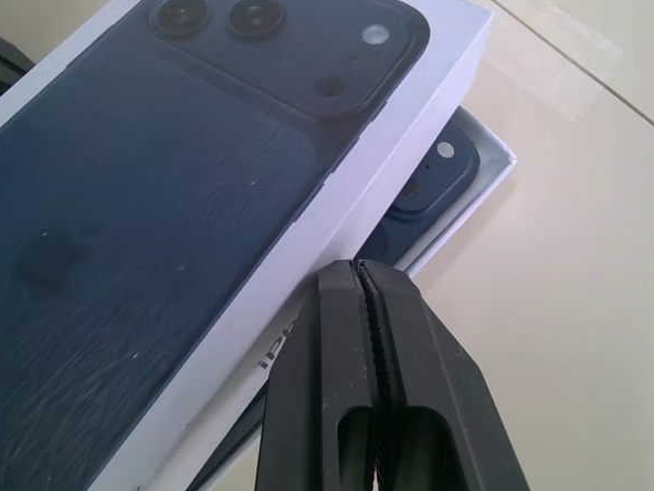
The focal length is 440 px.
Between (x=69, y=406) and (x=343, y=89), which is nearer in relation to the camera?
(x=69, y=406)

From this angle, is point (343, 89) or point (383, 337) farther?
point (343, 89)

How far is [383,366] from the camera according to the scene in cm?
6.4

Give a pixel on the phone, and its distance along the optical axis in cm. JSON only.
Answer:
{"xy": [428, 184], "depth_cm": 15.7}

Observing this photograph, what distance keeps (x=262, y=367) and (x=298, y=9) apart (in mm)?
90

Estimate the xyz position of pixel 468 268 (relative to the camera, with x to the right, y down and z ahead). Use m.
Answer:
(0.050, 0.008, 0.154)

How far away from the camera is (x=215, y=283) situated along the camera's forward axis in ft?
0.28

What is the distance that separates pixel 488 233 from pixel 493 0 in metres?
0.12

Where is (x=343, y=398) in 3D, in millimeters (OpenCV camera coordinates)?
(2, 20, 57)

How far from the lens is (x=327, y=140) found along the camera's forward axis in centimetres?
9.5

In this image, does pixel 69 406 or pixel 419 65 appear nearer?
pixel 69 406

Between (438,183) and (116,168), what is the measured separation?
0.351ft

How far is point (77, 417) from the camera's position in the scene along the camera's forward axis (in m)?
0.07

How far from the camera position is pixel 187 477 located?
0.287ft

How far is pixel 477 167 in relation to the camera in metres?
0.16

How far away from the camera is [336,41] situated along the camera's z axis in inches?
4.19

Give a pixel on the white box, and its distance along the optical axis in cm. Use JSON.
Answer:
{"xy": [478, 168], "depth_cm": 16.5}

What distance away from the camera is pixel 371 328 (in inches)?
2.81
